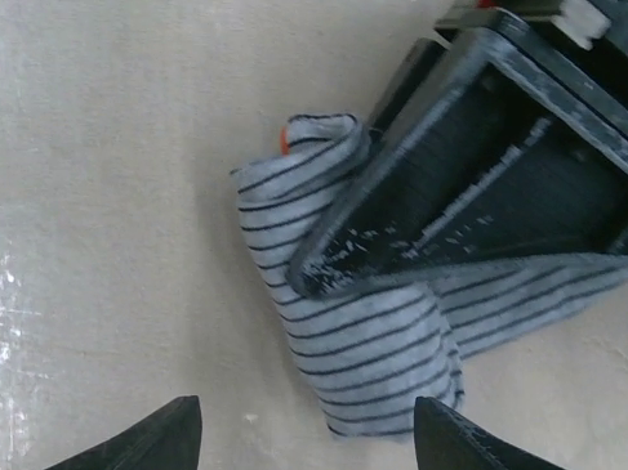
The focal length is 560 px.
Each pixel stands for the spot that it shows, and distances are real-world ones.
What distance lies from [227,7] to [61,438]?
0.152 meters

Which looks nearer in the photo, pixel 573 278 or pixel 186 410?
pixel 186 410

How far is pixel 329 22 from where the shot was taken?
0.193m

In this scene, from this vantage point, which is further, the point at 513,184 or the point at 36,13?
the point at 36,13

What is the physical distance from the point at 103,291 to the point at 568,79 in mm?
146

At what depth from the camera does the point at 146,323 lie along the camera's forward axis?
0.605 feet

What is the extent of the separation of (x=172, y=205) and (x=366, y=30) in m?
0.089

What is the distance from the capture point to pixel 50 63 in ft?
0.576

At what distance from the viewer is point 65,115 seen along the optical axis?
0.177m

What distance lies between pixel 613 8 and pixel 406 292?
86mm

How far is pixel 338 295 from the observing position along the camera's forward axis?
0.524ft

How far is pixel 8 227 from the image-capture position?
0.174 metres

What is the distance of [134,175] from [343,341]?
0.281ft

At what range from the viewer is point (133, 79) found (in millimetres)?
181

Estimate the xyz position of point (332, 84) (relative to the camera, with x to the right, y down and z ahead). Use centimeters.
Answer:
(0.6, -5.1, 19.4)

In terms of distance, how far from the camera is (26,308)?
17.6 cm

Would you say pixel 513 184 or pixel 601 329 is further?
pixel 601 329

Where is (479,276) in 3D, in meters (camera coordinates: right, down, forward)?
(0.058, 0.015, 0.195)

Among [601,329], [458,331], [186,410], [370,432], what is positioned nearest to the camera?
[186,410]

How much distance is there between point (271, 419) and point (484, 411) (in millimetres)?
83

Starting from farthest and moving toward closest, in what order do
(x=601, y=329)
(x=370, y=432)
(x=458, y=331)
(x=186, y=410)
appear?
(x=601, y=329), (x=458, y=331), (x=370, y=432), (x=186, y=410)

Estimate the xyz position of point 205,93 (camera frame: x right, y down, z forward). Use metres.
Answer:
(-0.035, -0.046, 0.186)

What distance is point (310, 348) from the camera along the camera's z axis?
0.549 ft
